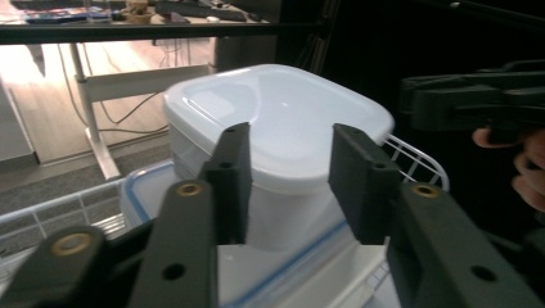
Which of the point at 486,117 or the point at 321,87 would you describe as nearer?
the point at 486,117

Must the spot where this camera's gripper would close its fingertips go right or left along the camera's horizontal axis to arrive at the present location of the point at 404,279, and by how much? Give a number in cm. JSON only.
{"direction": "right", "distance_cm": 2.2}

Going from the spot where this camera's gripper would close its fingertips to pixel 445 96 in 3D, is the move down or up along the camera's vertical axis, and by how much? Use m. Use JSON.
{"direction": "up", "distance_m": 0.035}

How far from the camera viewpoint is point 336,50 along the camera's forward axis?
130.6cm

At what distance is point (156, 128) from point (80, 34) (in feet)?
3.358

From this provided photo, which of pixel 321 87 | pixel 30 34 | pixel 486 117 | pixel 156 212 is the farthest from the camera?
pixel 30 34

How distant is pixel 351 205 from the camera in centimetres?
8.5

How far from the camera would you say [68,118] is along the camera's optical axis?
66.89 inches

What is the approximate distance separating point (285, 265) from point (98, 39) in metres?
0.980

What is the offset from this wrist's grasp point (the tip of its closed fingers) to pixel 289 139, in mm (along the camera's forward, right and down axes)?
(55, 0, -11)

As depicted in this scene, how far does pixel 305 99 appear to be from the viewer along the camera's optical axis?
19.8 cm

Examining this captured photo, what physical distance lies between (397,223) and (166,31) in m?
1.080

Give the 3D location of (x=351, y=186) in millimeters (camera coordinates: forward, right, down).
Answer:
(85, 24, 10)

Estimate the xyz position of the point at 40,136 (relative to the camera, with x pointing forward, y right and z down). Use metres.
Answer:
(1.529, -1.283, -0.097)

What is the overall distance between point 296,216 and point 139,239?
0.095 meters

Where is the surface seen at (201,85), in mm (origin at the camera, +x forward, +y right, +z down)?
(187, -48, -46)

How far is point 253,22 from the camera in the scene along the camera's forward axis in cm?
125.9

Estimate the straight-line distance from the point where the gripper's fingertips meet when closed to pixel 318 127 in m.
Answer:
0.077

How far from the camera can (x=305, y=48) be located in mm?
1386

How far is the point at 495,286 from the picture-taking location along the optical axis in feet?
0.145

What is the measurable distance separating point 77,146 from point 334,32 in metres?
1.467

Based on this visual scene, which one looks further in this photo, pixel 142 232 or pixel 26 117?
pixel 26 117

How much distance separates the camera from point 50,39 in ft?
2.524

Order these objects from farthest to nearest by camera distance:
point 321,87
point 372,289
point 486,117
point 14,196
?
point 14,196 > point 372,289 > point 321,87 > point 486,117

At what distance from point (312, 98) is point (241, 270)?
0.124 metres

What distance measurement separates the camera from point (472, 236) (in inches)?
2.13

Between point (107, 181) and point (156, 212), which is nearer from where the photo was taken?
point (156, 212)
